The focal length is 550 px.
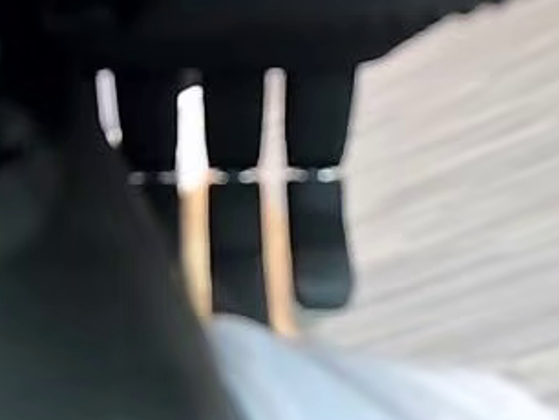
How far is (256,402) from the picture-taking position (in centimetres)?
10.5

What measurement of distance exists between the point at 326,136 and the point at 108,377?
8.8cm

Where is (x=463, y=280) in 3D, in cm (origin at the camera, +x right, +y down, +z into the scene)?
(35.3, 13.5, 112.2)

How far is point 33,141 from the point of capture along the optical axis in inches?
2.41

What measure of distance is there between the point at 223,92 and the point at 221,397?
6.4cm

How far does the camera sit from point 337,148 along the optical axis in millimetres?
160

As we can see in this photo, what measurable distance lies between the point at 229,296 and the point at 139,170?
59 mm

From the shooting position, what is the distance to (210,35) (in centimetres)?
7.0

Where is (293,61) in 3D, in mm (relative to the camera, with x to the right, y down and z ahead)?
(2, -23, 83)

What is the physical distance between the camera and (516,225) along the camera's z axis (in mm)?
1180

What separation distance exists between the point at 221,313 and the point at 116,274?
9.9cm

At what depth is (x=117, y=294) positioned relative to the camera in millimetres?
74

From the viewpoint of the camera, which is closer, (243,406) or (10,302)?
(10,302)

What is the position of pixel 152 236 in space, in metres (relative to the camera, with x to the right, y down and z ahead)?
(-0.019, 0.004, 0.081)

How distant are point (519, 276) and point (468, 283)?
0.09 meters

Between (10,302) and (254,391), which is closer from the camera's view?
(10,302)

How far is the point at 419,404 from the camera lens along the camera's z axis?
130 mm

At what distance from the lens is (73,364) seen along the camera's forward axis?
2.87 inches

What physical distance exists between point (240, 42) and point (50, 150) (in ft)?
0.09

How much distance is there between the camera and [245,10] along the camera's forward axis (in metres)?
0.07
